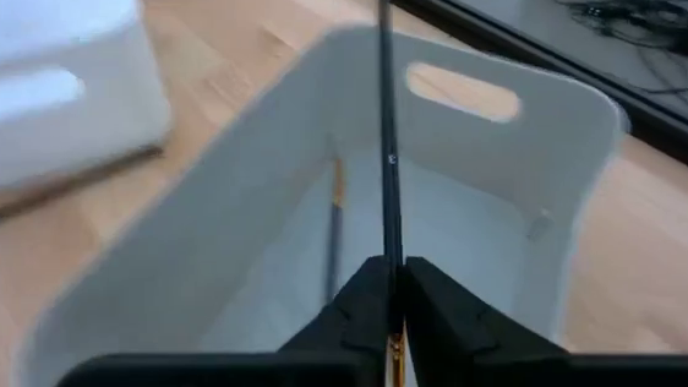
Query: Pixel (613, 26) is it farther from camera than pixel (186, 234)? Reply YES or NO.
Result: YES.
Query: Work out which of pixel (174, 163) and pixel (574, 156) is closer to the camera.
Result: Pixel (574, 156).
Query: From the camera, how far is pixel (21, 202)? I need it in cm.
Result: 24.8cm.
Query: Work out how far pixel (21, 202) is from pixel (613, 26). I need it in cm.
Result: 242.5cm.
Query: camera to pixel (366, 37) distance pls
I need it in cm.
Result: 20.4cm.
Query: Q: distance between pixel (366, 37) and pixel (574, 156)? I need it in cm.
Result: 11.8cm.
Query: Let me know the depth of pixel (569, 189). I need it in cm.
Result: 19.1cm.
